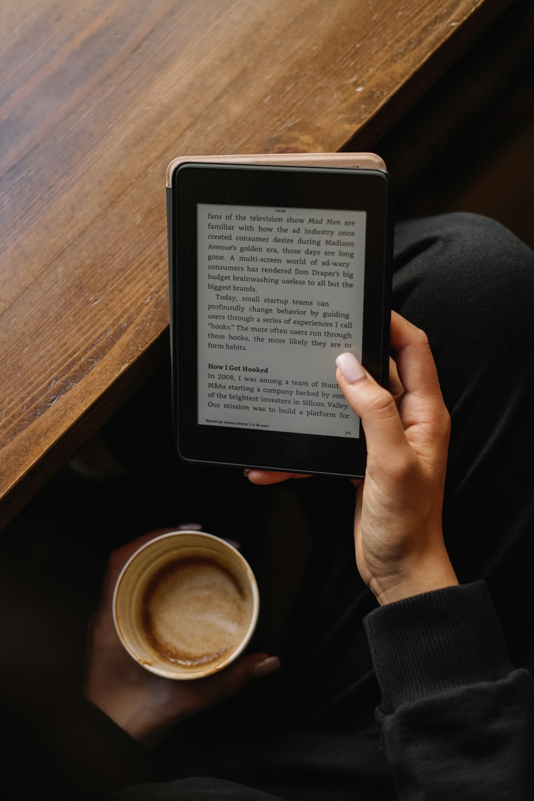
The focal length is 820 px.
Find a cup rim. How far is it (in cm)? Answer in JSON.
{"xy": [233, 653], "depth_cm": 48.9}
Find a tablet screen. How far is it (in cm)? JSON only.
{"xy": [277, 316], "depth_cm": 44.2}
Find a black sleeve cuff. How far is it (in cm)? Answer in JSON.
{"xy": [436, 643], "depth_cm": 43.0}
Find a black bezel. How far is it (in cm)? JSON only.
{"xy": [184, 304], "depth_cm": 44.8}
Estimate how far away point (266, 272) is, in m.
0.43
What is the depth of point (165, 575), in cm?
52.9
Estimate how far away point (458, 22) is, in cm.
48.4
